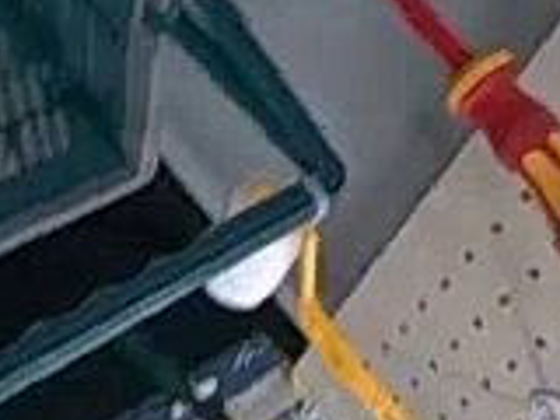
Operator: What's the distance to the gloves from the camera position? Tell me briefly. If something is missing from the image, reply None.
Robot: None
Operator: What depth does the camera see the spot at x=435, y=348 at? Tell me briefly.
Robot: 0.440 m.
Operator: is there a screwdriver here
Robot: yes
